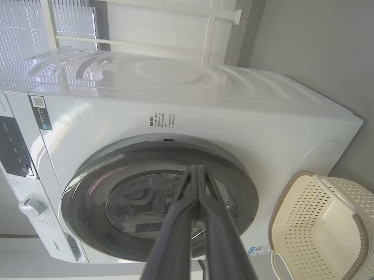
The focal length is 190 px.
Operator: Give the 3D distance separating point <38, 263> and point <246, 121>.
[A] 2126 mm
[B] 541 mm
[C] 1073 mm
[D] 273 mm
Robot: [A] 2126 mm
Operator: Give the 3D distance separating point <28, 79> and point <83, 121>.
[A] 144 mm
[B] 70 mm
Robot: [A] 144 mm
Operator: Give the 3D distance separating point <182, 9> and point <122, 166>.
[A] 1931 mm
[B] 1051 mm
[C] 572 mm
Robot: [B] 1051 mm
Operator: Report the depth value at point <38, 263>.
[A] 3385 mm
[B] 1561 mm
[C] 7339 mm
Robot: [B] 1561 mm
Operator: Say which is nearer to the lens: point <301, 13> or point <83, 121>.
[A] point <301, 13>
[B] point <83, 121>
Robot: [B] point <83, 121>
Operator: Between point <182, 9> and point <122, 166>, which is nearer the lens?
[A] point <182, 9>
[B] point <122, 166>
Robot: [B] point <122, 166>
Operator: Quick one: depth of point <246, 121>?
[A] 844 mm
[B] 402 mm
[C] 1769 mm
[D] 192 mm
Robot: [B] 402 mm
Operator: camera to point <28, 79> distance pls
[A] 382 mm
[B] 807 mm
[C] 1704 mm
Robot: [A] 382 mm
